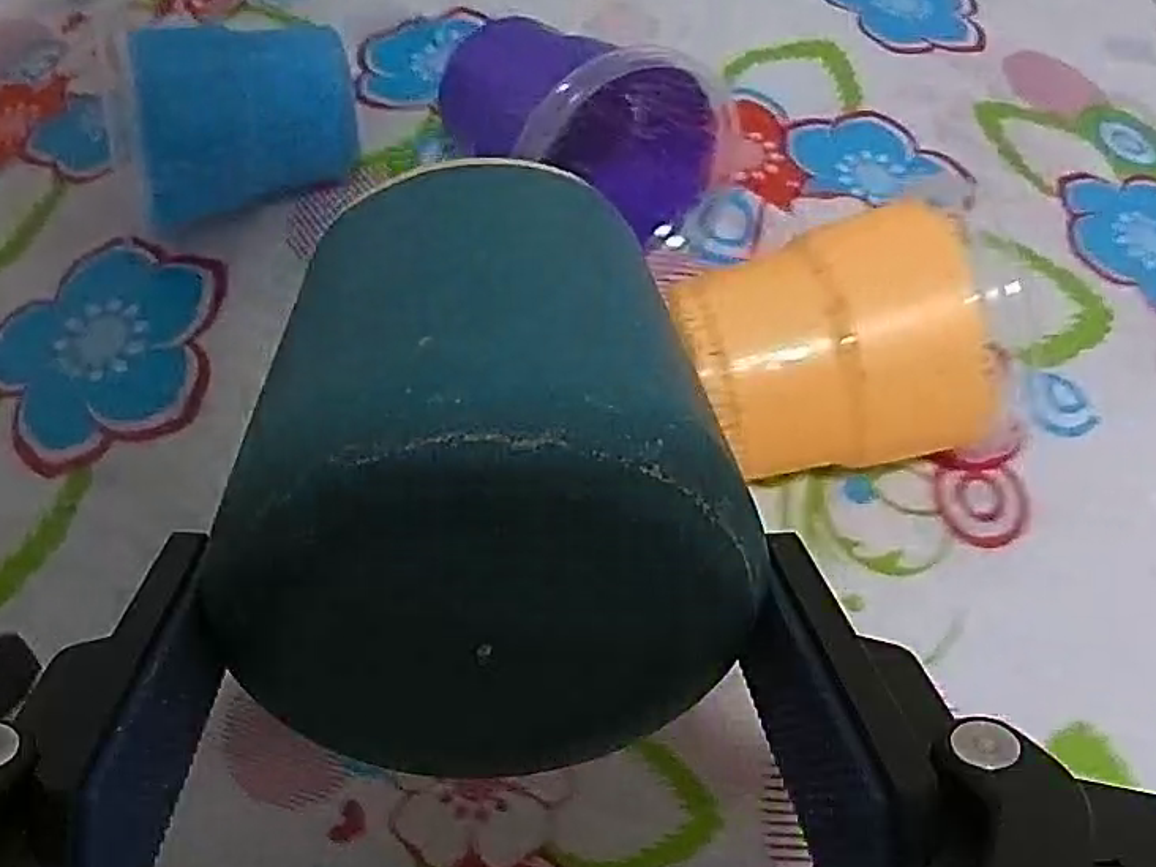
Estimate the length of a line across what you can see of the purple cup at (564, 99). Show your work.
Actual size ≈ 9.0 cm
Opposite edges: (459, 49), (712, 171)
Apparent size = √((712 - 459)² + (171 - 49)²) = 281 px
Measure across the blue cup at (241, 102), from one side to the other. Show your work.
Actual size ≈ 5.8 cm
Opposite edges: (231, 27), (256, 204)
Apparent size = √((256 - 231)² + (204 - 27)²) = 179 px
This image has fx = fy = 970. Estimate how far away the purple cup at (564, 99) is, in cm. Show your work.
Distance from the camera = focal length · actual size / apparent size = 970 · 9.0 / 281 = 31.1 cm
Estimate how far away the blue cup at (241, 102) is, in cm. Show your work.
Distance from the camera = focal length · actual size / apparent size = 970 · 5.8 / 179 = 31.4 cm
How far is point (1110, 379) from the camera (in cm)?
26.5
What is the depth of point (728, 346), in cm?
21.8
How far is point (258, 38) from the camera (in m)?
0.303
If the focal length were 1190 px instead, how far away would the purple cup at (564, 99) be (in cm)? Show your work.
Distance from the camera = focal length · actual size / apparent size = 1190 · 9.0 / 281 = 38.1 cm
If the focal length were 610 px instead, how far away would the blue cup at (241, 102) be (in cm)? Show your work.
Distance from the camera = focal length · actual size / apparent size = 610 · 5.8 / 179 = 19.8 cm
